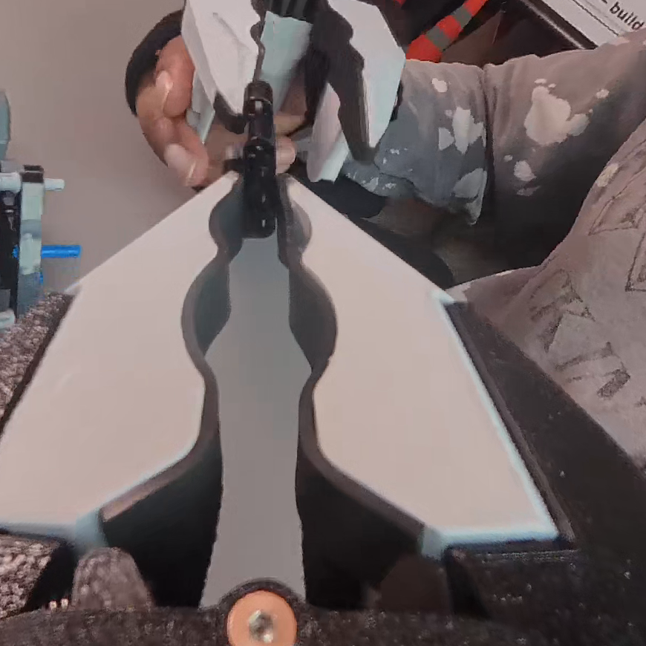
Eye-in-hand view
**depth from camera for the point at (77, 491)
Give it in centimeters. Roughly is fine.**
7cm.

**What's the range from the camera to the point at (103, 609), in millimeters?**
58mm.

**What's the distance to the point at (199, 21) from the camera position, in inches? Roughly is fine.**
7in.

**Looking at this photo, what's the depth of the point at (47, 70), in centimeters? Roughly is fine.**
33cm.

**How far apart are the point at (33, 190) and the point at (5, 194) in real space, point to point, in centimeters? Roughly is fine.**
1cm.

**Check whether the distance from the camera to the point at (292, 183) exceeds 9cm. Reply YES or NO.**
YES.

